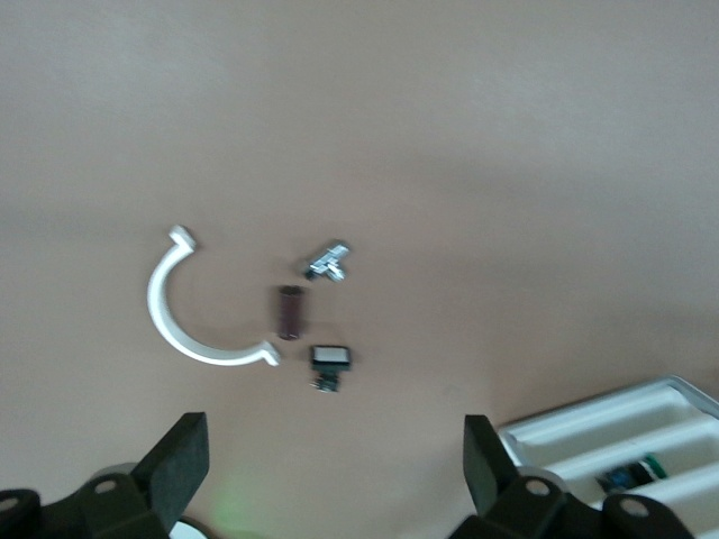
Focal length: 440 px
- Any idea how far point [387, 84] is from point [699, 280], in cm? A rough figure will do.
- 51 cm.
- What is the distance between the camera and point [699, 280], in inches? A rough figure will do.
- 24 in.
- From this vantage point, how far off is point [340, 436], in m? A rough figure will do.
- 0.62 m.
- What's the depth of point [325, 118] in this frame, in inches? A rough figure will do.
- 18 in.
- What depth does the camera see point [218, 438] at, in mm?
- 596 mm.
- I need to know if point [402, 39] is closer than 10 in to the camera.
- No.
